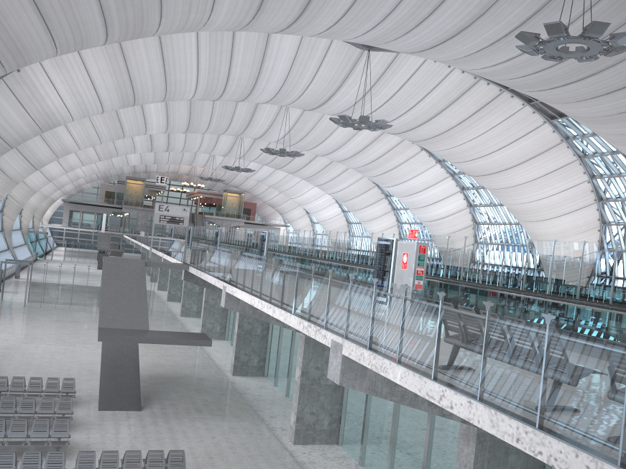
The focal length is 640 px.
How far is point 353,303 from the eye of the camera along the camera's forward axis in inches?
399

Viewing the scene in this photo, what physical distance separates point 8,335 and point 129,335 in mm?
16893

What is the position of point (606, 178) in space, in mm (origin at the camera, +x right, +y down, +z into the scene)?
(22378, -4269, 47958)

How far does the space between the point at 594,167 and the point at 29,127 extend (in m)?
39.9

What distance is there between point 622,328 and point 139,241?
55.1m

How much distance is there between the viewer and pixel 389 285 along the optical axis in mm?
8962

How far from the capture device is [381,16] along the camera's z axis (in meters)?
28.3

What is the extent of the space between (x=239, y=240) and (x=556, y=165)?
82.3 feet

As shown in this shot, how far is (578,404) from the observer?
528 centimetres

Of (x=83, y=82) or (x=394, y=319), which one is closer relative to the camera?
(x=394, y=319)

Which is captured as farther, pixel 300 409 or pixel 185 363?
pixel 185 363

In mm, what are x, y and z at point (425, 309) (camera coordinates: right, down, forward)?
(1404, 945, 7923)

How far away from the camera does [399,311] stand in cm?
859

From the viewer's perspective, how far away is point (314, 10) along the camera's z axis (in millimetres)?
27466

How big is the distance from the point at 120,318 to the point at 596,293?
1583 cm

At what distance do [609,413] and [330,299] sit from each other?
21.2 feet

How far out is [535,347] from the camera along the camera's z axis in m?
5.88

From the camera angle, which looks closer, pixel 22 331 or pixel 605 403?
pixel 605 403

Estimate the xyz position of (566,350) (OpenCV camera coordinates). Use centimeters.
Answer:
(222, 102, 549)

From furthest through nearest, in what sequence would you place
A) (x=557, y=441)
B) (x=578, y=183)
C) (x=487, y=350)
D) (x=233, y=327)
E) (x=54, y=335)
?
(x=578, y=183)
(x=233, y=327)
(x=54, y=335)
(x=487, y=350)
(x=557, y=441)

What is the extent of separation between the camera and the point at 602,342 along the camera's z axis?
511 cm

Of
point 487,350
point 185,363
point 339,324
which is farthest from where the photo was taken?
point 185,363

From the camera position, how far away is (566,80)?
3264cm
